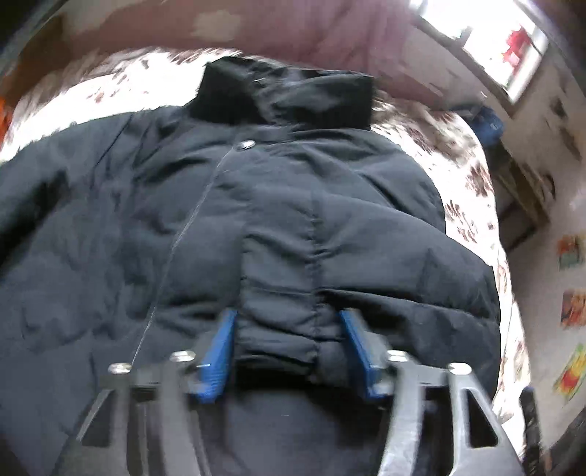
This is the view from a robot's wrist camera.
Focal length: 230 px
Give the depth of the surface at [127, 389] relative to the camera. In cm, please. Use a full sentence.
The surface at [127, 389] is at a depth of 5.1 cm.
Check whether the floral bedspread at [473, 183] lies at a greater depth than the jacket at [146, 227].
Yes.
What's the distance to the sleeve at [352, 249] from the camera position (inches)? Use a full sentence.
Measured from the camera, the sleeve at [352, 249] is 5.3 in away.
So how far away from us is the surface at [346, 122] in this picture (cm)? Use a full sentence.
The camera sees the surface at [346, 122] at a depth of 23.1 cm.
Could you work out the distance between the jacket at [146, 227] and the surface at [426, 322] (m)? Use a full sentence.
The segment joining the jacket at [146, 227] and the surface at [426, 322] has a length of 0.223 m.
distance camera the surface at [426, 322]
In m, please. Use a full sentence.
The z-distance from the camera to the surface at [426, 322] is 0.119 m.
